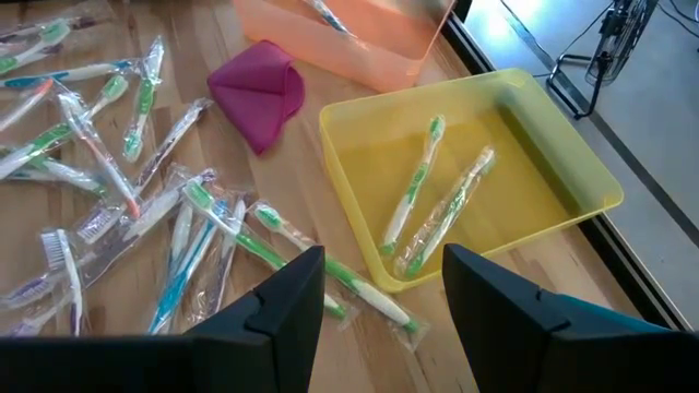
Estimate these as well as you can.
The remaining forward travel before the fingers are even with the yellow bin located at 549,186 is 11 in.
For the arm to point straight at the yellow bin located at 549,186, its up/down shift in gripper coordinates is 3 in down.
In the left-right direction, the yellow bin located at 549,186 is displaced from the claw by 8 in right.
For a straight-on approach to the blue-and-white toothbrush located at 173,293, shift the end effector 6 in left and 5 in down.
